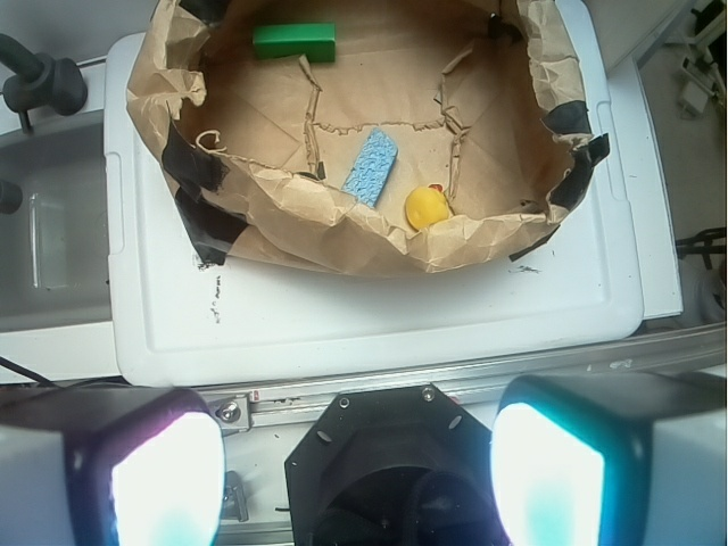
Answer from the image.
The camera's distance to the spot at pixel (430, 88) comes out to 30.2 centimetres.
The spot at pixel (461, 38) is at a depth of 29.6 centimetres.
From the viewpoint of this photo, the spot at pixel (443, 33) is 29.8 centimetres away.
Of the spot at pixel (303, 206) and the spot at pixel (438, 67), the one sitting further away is the spot at pixel (438, 67).
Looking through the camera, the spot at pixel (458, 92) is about 30.0 centimetres away.
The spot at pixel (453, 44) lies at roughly 29.9 centimetres from the camera.
